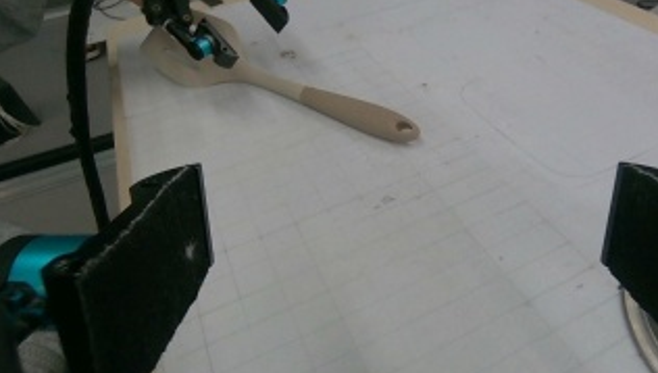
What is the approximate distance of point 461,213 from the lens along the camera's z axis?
0.953 ft

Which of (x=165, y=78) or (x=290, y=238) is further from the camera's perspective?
(x=165, y=78)

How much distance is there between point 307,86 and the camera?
0.402 meters

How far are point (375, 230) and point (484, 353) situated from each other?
0.321 feet

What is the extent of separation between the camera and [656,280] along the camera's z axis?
8.0 cm

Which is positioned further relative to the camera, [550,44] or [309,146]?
[550,44]

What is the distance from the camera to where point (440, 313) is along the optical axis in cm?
24.2

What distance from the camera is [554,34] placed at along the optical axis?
1.467 feet

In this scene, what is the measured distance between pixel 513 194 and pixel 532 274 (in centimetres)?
6.3

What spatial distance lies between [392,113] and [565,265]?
16.3cm

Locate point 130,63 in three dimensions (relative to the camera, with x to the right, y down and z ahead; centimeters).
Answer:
(-21.9, -13.6, 50.7)

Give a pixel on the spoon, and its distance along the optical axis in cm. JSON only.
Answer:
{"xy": [334, 105], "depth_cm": 37.3}

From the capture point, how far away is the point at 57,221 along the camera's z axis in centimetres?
130.1

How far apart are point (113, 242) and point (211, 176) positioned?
0.290 m

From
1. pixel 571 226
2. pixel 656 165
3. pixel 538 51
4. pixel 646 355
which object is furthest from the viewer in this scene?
pixel 538 51

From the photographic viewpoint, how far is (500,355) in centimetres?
22.2

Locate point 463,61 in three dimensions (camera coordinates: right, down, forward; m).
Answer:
(0.131, -0.121, 0.427)

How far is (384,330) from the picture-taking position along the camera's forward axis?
0.240m
